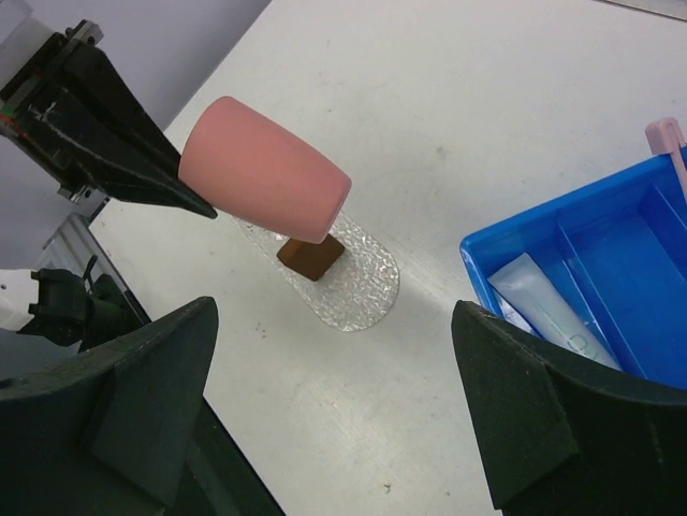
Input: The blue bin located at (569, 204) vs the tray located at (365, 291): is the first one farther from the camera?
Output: No
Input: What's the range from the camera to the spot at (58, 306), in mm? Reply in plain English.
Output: The camera is separated from the spot at (58, 306) by 534 millimetres.
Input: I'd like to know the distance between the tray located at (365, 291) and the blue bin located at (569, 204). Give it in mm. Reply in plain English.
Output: The Euclidean distance from the tray located at (365, 291) to the blue bin located at (569, 204) measures 238 millimetres.
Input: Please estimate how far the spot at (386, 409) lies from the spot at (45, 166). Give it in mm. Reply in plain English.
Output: As the crow flies, the spot at (386, 409) to the spot at (45, 166) is 374 millimetres.
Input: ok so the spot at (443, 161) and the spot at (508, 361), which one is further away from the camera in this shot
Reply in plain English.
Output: Between the spot at (443, 161) and the spot at (508, 361), the object deeper in the scene is the spot at (443, 161).
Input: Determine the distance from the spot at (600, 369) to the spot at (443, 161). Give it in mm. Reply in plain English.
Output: A straight line from the spot at (600, 369) to the spot at (443, 161) would be 465 millimetres long.
